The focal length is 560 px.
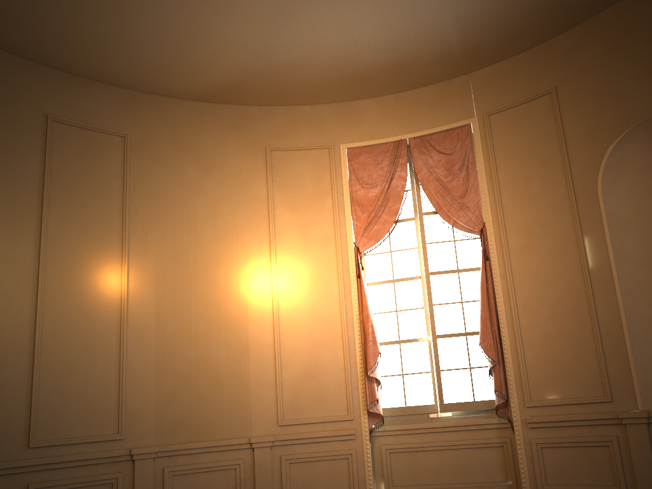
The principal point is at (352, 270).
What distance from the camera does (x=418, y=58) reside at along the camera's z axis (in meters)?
5.40

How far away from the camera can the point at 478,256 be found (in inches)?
218

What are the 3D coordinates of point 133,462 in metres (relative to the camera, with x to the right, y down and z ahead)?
(-1.84, 1.61, 4.74)

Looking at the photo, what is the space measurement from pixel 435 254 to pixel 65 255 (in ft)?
11.0

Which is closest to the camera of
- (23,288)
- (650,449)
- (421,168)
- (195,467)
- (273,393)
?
(650,449)

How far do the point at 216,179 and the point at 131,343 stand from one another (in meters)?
1.81

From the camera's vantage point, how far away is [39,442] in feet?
14.3

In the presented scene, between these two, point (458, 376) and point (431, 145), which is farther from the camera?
point (431, 145)

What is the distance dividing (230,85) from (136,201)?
1470mm

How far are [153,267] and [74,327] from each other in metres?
0.85

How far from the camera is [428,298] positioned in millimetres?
5482

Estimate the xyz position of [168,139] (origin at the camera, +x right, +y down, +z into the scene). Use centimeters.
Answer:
(-182, -129, 559)

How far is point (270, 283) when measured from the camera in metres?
5.54

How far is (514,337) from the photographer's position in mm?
5032

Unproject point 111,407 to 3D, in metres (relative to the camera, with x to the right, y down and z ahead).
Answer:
(-2.02, 1.16, 4.75)

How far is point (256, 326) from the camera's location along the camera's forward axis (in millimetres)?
5410

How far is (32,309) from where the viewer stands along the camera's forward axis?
14.9 feet

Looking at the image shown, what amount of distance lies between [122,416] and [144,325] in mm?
804

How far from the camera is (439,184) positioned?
5.60 metres

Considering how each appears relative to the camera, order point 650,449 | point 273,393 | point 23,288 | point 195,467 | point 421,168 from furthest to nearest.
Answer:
1. point 421,168
2. point 273,393
3. point 195,467
4. point 23,288
5. point 650,449

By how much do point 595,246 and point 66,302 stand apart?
4.46 m

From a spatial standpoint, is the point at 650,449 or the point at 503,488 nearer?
the point at 650,449

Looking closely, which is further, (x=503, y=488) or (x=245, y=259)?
(x=245, y=259)
